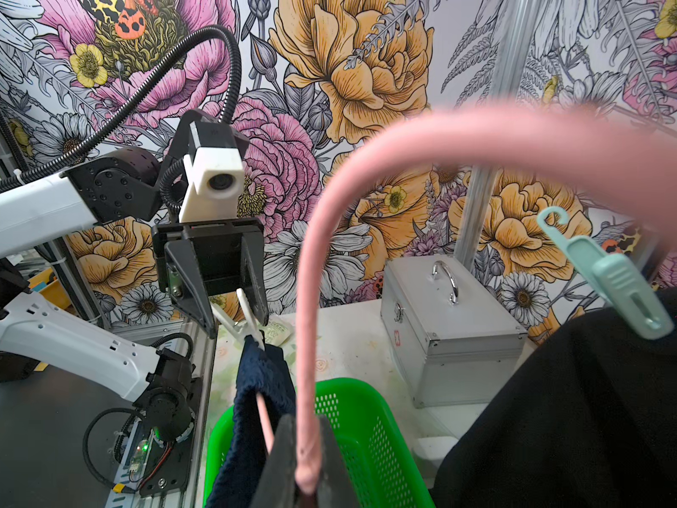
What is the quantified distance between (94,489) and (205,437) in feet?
0.564

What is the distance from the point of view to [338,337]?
68.1 cm

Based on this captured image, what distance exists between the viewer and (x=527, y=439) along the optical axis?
8.46 inches

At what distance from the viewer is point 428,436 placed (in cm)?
49.6

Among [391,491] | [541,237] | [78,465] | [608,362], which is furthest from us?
[541,237]

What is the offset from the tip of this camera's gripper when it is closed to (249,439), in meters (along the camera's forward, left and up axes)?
(0.056, 0.038, -0.041)

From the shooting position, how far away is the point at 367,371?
0.603 metres

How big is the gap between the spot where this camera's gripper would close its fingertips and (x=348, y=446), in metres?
0.450

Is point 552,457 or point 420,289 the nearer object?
point 552,457

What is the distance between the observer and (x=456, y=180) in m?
0.776

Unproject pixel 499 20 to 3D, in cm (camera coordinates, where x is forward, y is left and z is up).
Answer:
(63.7, -31.9, 43.8)

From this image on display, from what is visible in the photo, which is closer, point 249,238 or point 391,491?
point 249,238

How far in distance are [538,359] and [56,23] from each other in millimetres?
766

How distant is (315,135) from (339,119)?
0.202ft

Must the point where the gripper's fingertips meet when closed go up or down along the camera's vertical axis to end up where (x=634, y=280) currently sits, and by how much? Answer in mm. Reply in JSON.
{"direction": "up", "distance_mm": 43}

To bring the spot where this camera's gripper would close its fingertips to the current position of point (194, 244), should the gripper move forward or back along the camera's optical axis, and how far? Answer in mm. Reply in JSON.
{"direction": "forward", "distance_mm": 139}

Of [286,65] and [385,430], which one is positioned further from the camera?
[286,65]

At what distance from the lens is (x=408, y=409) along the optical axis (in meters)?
0.534

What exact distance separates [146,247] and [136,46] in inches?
14.73

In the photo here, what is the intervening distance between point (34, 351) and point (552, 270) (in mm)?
899

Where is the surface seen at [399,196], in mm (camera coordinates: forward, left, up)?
(751, -150, 133)

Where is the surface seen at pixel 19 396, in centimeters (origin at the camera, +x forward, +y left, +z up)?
(50.7, 66.9, -27.8)

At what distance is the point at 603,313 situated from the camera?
169 millimetres

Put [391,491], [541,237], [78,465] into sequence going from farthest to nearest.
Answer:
[541,237] → [78,465] → [391,491]

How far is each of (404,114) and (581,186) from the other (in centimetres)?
69.7

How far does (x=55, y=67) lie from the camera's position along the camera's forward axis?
0.454 metres

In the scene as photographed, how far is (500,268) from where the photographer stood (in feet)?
2.567
